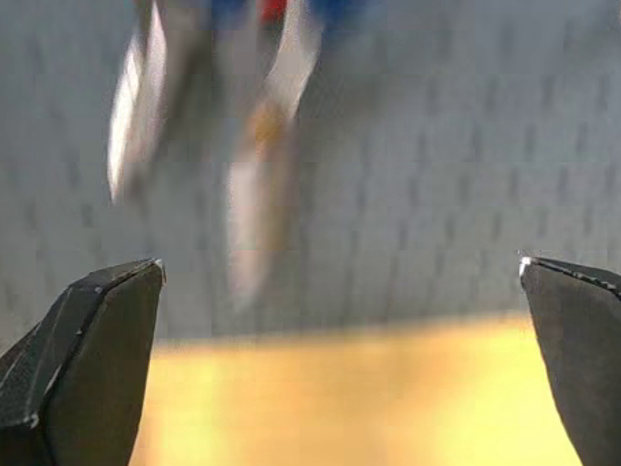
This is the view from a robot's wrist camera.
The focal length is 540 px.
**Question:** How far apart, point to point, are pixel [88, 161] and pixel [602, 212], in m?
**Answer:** 0.244 metres.

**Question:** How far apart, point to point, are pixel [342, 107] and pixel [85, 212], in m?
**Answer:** 0.121 metres.

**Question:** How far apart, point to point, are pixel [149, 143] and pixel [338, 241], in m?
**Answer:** 0.104 metres.

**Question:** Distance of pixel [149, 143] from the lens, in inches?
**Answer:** 8.2 inches.

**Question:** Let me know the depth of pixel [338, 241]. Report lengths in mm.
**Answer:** 268 millimetres.

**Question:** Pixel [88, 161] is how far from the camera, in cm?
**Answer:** 21.7 centimetres.

